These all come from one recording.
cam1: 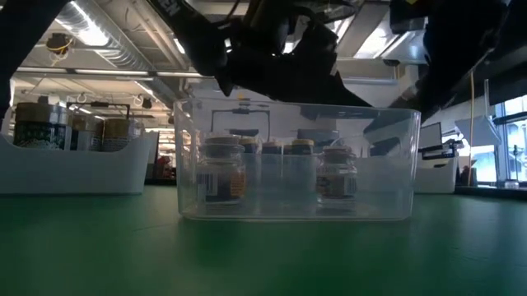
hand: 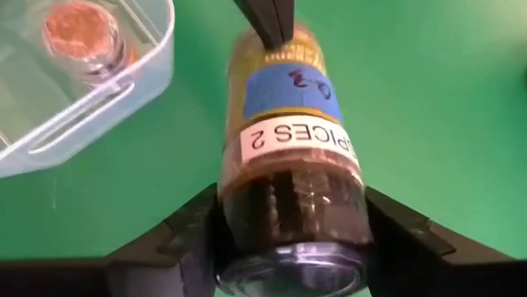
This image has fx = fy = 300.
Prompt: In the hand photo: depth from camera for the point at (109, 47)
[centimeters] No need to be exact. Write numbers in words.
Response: sixteen centimetres

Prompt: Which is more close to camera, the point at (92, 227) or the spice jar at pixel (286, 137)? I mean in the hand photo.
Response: the spice jar at pixel (286, 137)

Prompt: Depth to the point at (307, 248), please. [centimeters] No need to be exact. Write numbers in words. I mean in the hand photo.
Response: seven centimetres

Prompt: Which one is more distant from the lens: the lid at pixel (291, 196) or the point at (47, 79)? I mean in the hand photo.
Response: the point at (47, 79)

